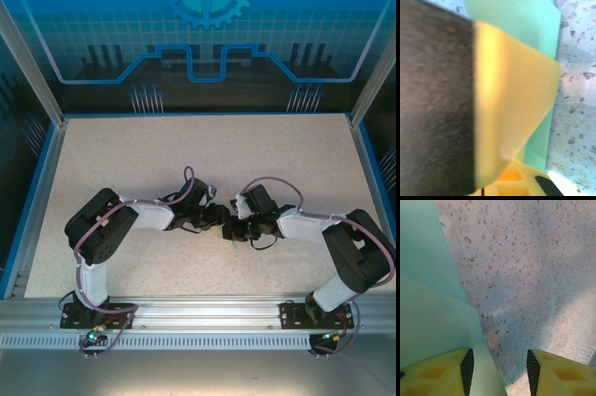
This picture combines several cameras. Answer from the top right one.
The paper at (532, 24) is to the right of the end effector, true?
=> yep
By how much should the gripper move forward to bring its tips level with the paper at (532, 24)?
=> 2.2cm
